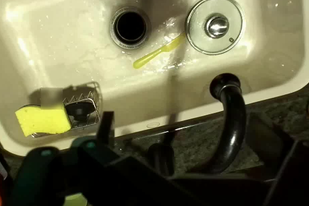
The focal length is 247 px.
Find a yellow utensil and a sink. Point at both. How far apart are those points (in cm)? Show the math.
Yellow utensil: pixel (159, 51), depth ~ 68.8 cm
Sink: pixel (60, 44), depth ~ 68.9 cm
Gap in the image plane ~ 27.7 cm
Depth gap = 68.9 - 68.8 = 0.1 cm
Straight-line distance = sqrt(gap in the image plane**2 + depth gap**2) = sqrt(27.7**2 + 0.1**2) = 27.7 cm
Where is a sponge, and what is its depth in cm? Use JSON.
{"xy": [43, 120], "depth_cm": 59.0}
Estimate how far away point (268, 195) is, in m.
0.077
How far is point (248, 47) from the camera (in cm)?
65.9
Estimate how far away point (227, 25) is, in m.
0.612
